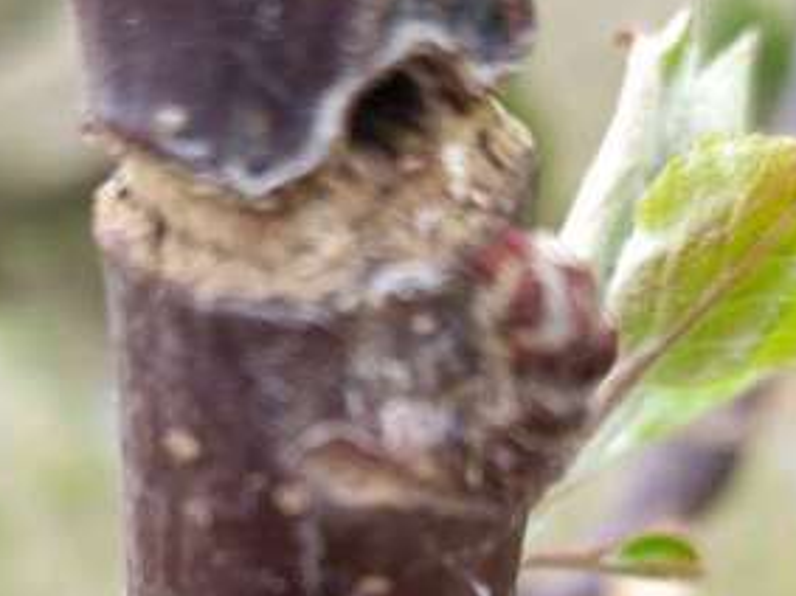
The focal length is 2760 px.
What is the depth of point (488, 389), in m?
0.160
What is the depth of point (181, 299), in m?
0.164
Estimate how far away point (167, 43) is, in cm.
15.9
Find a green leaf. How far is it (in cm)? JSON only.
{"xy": [656, 133], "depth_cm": 21.6}
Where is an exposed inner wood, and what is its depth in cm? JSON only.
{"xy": [344, 212], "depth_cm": 16.3}
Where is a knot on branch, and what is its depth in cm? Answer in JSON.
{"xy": [468, 380], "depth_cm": 16.0}
